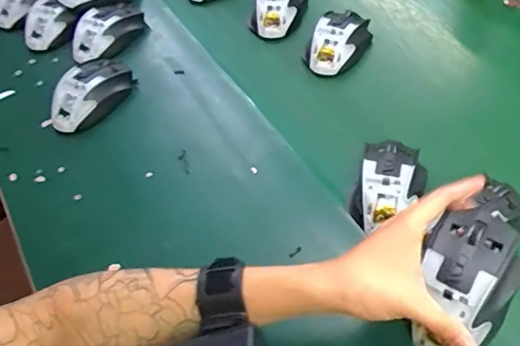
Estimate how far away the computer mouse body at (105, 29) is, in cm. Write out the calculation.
Edge pixels: (72, 40), (146, 25)
Actual size ~ 10.8 cm
Size in the image = sqrt((146 - 72)**2 + (40 - 25)**2) = 76 px
Focal length ~ 510 px
Distance = focal length * actual size / size in the image = 510 * 10.8 / 76 = 72.5 cm
